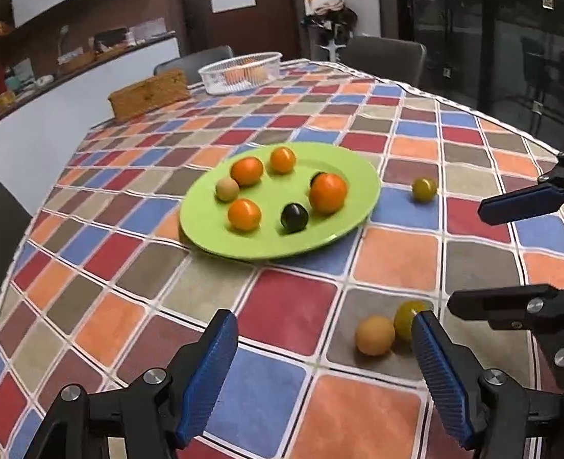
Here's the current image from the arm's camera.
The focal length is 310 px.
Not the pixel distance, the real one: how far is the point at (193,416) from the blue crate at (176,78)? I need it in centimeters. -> Blue crate not visible
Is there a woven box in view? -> Yep
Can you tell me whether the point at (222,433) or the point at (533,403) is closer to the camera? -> The point at (533,403)
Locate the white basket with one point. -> (240,72)
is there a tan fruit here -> Yep
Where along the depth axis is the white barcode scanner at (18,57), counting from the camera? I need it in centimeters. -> Not in frame
